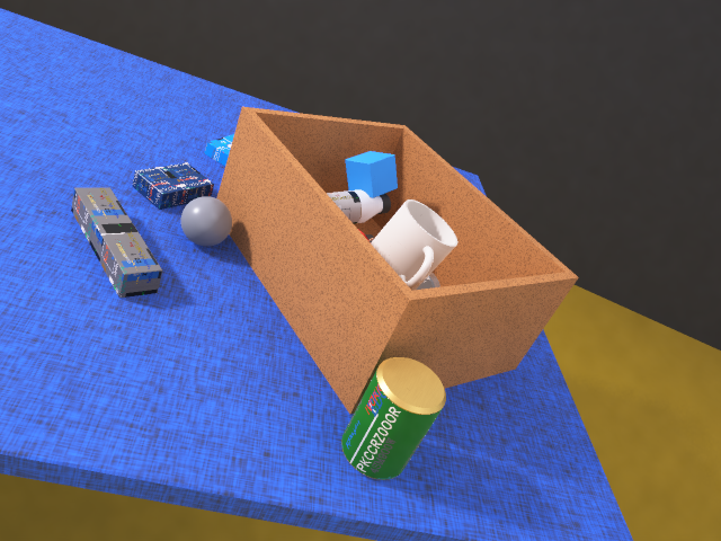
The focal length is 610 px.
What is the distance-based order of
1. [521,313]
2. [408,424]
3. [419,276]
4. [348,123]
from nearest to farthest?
[408,424], [419,276], [521,313], [348,123]

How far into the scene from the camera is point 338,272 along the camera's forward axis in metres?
0.688

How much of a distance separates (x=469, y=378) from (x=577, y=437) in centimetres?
16.2

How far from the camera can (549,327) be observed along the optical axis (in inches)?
109.87

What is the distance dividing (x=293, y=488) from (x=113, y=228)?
38.2 cm

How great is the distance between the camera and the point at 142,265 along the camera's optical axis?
0.709 metres

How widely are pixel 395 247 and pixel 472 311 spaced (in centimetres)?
12.0

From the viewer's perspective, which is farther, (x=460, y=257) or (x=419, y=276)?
(x=460, y=257)

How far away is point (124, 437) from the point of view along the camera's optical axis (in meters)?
0.565

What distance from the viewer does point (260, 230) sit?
0.816 metres

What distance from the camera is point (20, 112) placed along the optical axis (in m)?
0.948

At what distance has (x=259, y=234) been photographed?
819 mm

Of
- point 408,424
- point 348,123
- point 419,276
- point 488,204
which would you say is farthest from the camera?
point 348,123

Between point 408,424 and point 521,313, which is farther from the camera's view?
point 521,313

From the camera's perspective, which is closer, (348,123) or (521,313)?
(521,313)

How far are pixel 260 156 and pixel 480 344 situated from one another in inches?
14.57

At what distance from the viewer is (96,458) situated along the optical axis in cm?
54.0

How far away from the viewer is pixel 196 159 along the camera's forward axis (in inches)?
40.49

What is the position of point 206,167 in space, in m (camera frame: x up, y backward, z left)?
(0.170, -1.020, 0.253)

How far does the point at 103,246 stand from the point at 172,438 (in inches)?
10.51

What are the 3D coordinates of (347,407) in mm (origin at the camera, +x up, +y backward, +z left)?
(-154, -692, 14)

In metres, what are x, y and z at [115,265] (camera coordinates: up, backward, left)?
(0.006, -0.703, 0.277)

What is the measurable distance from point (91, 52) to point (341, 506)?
3.416 feet
